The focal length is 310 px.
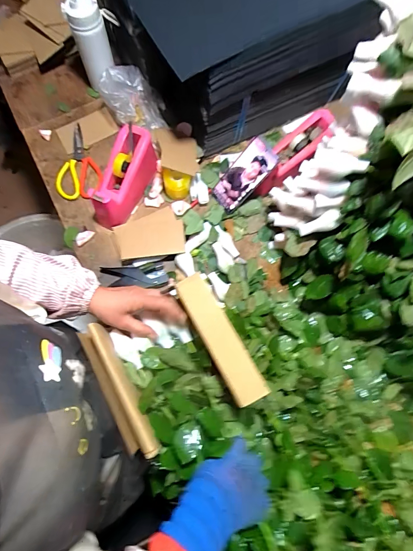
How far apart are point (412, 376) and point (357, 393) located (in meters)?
0.103

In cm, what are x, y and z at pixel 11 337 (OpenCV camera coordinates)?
(-18.5, 5.9, 28.0)

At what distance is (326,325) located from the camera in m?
0.644

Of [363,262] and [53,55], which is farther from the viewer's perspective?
[53,55]

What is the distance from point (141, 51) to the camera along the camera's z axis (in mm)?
699

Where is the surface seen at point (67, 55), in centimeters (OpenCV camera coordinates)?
(-36.3, -57.3, 80.6)

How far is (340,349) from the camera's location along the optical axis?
64.6 cm

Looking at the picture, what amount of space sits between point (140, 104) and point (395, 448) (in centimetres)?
90.0

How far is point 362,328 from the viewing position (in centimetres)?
59.0

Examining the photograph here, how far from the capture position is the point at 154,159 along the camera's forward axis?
714 millimetres

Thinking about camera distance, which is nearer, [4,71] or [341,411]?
[341,411]

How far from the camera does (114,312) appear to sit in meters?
0.492

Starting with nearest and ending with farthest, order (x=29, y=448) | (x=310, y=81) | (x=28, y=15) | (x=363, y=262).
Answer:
1. (x=29, y=448)
2. (x=363, y=262)
3. (x=310, y=81)
4. (x=28, y=15)

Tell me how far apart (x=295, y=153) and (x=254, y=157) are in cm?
10.3

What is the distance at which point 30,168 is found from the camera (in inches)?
64.72

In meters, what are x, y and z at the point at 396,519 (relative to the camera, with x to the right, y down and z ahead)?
(0.339, 0.437, 0.556)

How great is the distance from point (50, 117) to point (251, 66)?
1.793 feet

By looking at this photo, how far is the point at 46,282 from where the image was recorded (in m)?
0.468

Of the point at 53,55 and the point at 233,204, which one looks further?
the point at 53,55

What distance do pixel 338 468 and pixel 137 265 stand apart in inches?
21.54

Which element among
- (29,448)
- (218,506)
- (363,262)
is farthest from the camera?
(363,262)

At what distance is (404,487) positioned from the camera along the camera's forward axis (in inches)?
21.54

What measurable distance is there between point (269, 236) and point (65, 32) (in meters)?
0.707
